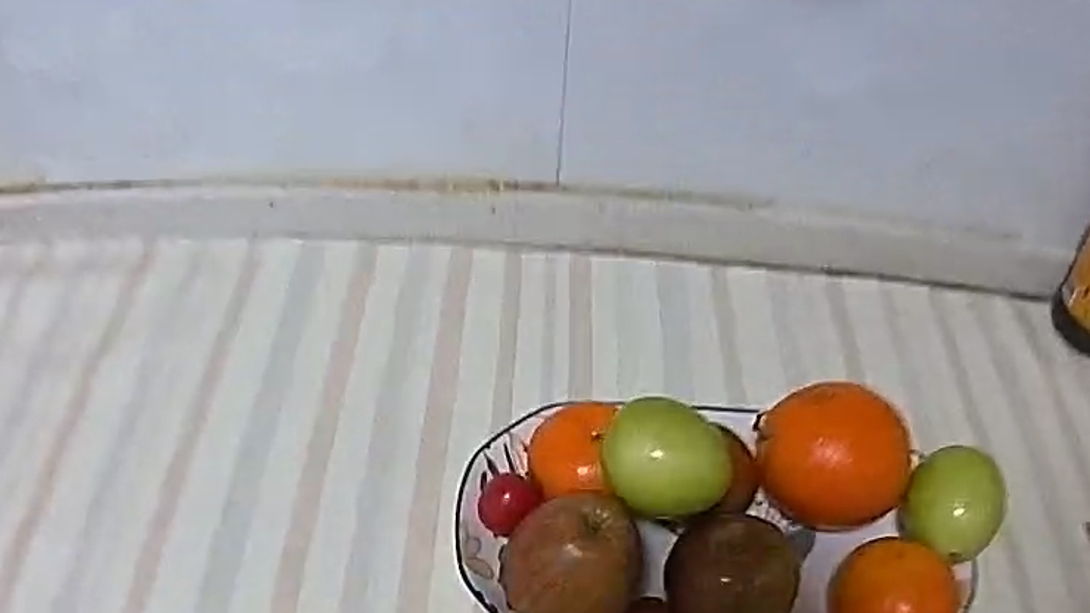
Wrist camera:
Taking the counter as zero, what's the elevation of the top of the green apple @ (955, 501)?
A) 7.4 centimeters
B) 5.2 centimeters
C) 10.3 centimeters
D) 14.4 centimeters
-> A
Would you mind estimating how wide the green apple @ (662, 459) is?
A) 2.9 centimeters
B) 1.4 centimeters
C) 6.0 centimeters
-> C
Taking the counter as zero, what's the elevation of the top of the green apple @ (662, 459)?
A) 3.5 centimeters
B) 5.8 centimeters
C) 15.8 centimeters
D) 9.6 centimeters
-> D
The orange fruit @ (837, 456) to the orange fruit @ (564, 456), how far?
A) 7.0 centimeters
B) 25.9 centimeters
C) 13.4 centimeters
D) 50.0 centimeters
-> C
